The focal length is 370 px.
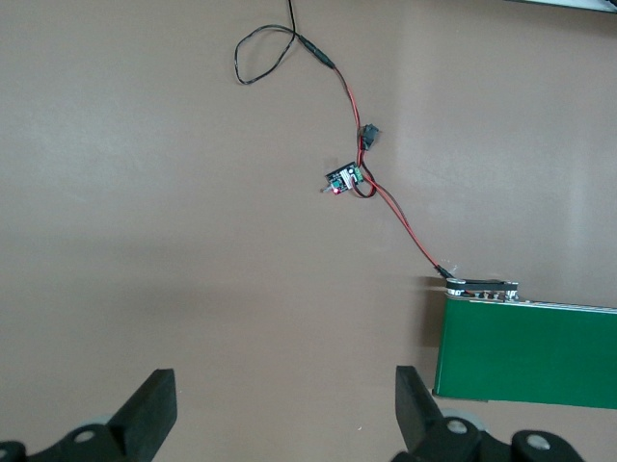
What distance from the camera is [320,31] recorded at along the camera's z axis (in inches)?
22.15

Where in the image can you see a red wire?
(405,221)

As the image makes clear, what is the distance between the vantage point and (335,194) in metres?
0.588

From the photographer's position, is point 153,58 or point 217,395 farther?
point 217,395

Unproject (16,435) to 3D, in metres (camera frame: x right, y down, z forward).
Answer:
(-0.481, 0.328, 0.608)

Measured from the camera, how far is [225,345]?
606mm

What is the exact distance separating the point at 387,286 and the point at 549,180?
31.3cm

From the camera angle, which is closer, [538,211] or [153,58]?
[153,58]

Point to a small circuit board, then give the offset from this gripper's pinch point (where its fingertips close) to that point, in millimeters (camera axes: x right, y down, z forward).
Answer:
(346, 177), offset (64, -151, 412)

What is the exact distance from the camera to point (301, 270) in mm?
599

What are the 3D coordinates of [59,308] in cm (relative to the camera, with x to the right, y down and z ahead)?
(-40.3, 11.7, 59.1)

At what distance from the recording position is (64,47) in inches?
21.74

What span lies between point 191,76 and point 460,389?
62.0 cm

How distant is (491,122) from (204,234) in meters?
0.484

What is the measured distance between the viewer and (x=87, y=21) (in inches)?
21.64

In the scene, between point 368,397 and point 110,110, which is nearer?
point 110,110

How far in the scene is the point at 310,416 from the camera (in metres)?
0.623

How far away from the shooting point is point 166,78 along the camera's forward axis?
0.562 metres

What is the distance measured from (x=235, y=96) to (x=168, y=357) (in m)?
0.429
